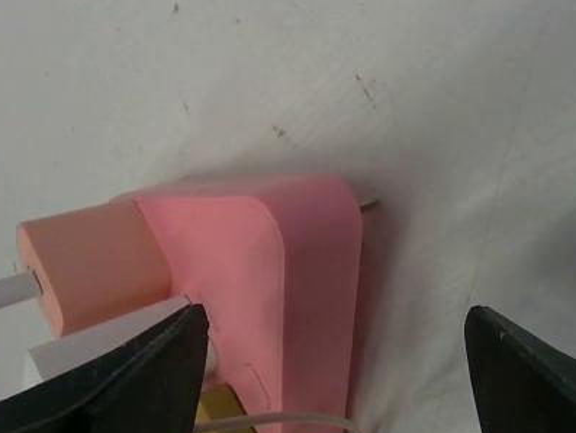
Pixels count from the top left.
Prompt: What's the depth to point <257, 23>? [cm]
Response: 22.3 cm

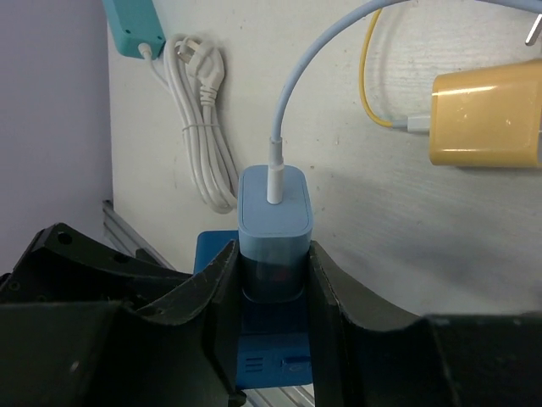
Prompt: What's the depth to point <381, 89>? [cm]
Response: 19.7 cm

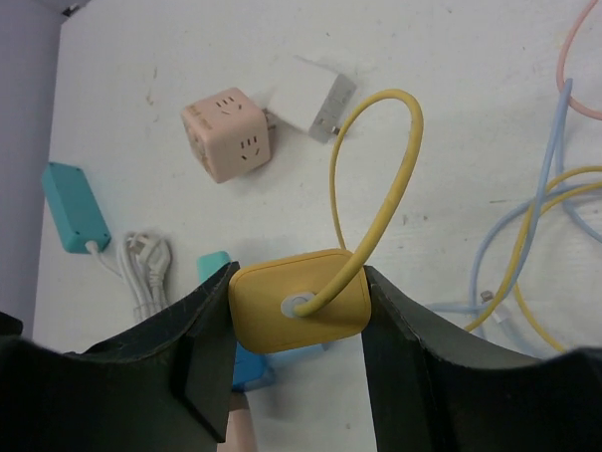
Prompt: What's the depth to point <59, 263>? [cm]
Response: 60.7 cm

